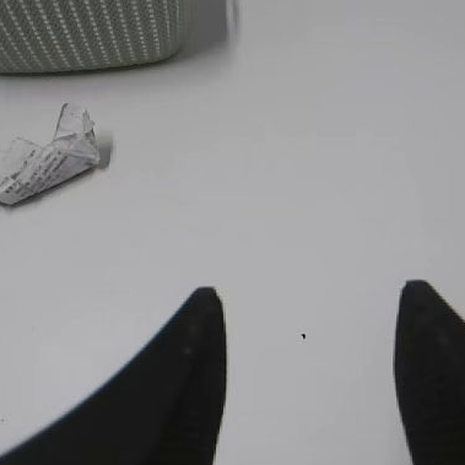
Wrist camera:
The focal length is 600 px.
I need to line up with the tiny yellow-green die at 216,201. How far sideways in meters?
Not found

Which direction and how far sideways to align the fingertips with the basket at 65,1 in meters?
Left: 0.170 m

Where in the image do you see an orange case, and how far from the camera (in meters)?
Not in this picture

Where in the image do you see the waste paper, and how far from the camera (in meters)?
44,157, 0.414 m

